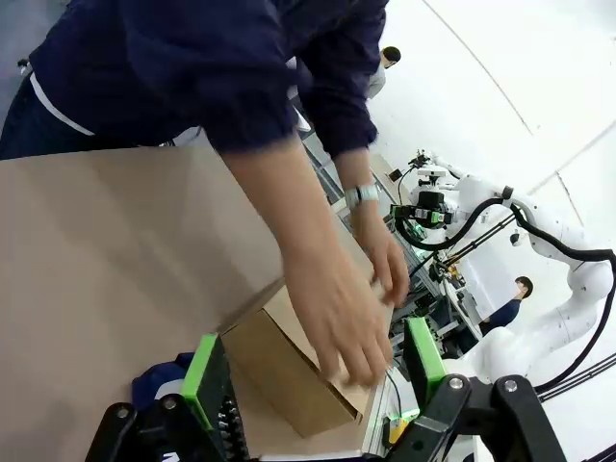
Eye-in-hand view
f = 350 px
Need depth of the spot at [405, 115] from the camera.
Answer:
Its depth is about 364.5 cm.
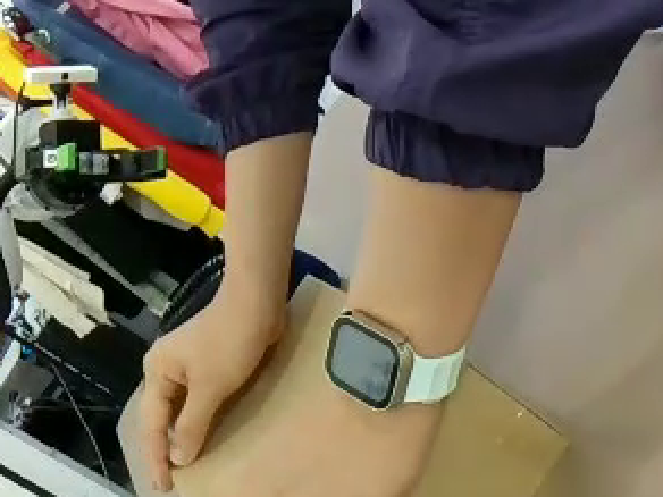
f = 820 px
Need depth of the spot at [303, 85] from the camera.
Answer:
Its depth is about 60.5 cm.
